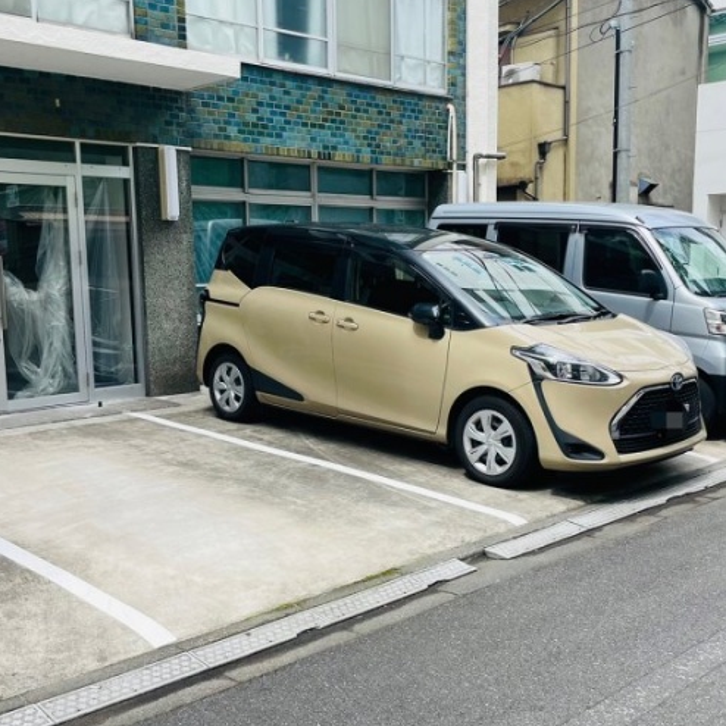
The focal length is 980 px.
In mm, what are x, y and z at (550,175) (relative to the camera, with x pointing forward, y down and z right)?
(19759, -3735, 3743)

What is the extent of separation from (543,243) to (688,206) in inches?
602

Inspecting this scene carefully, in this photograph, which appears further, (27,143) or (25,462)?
(27,143)

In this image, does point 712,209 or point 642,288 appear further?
point 712,209

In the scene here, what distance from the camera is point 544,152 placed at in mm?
19606

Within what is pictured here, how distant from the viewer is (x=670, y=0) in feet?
71.5

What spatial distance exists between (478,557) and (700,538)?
1.44 m

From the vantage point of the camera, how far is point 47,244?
9.80m

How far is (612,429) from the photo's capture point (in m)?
6.83

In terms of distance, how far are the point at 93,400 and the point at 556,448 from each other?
17.8 feet

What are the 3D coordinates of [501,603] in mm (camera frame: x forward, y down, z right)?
(5053, 1250, 723)

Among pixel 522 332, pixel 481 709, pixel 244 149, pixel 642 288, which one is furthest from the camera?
pixel 244 149

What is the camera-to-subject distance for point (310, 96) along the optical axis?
12046 millimetres

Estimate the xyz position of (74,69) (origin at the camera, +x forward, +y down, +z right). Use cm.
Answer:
(946, -278, -274)

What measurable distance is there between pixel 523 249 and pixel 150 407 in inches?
165

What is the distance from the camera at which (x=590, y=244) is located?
31.6ft

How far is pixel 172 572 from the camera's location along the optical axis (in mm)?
5432

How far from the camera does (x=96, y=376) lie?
10.4m

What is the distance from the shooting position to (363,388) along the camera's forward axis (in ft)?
26.1

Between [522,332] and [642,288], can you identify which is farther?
[642,288]

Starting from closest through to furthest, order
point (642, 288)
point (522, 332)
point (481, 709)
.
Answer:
point (481, 709) < point (522, 332) < point (642, 288)

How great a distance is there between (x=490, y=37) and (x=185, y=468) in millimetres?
9132

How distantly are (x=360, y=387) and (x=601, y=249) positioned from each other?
10.3 ft
